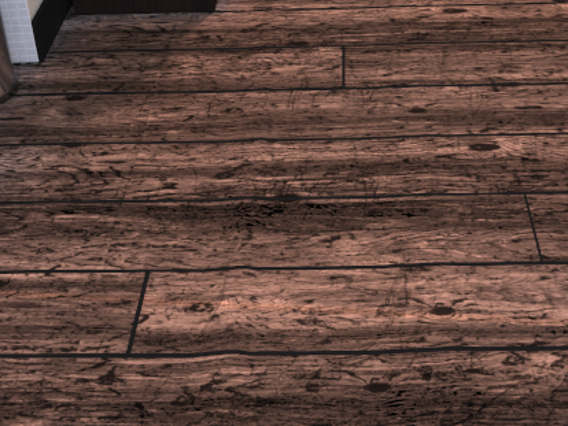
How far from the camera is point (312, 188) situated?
6.82 feet

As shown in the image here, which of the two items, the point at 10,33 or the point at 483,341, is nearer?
the point at 483,341

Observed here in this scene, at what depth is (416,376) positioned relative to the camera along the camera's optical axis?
5.43ft

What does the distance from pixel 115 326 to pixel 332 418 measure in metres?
0.37

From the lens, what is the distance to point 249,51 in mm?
2574

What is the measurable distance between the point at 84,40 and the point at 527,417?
1.47m

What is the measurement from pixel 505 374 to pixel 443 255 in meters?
0.29

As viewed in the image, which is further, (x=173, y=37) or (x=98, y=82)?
(x=173, y=37)

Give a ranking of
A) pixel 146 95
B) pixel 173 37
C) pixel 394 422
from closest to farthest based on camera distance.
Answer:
pixel 394 422
pixel 146 95
pixel 173 37

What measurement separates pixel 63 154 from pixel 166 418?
0.76 m

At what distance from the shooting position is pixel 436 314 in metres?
1.76

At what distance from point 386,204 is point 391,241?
111mm

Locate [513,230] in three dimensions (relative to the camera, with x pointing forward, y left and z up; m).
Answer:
(1.94, -0.37, -0.03)

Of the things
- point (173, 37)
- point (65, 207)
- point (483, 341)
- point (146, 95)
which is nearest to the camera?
point (483, 341)

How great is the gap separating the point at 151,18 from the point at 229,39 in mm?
229

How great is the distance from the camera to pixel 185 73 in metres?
2.50

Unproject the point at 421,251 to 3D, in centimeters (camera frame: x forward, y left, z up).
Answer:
(190, -22, -6)

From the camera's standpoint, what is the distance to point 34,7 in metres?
2.56

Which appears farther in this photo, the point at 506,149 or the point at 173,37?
the point at 173,37

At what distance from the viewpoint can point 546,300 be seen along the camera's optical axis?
5.83 feet

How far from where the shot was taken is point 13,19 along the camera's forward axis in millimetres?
2520

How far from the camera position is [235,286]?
1.85 m

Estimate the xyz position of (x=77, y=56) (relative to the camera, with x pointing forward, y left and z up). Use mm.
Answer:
(2592, 439, 334)
